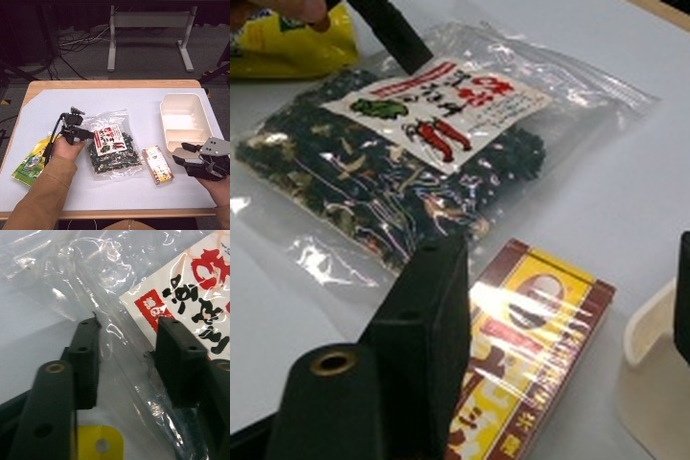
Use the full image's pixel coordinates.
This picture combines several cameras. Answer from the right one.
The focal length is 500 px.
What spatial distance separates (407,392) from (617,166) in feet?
0.94

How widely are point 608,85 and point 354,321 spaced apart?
0.27 meters

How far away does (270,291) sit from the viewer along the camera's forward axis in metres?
0.26

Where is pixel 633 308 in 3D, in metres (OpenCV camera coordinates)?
(0.091, 0.041, 0.250)

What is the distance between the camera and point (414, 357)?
7.1cm

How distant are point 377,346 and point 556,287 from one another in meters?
0.17

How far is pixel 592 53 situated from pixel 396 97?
193 millimetres

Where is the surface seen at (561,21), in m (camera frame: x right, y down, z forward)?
(0.094, -0.194, 0.457)

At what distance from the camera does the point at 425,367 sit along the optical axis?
0.07 metres

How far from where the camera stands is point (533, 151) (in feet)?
1.00

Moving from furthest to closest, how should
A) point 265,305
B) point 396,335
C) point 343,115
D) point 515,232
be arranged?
point 343,115
point 515,232
point 265,305
point 396,335

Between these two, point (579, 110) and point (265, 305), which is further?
point (579, 110)

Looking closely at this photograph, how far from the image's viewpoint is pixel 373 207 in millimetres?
269

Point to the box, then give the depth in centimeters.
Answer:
[528, 349], 21.0 centimeters

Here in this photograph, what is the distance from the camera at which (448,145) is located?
297 mm

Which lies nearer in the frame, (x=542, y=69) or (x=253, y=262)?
(x=253, y=262)

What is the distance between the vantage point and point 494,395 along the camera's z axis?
0.648 ft

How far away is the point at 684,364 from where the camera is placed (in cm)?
14.2
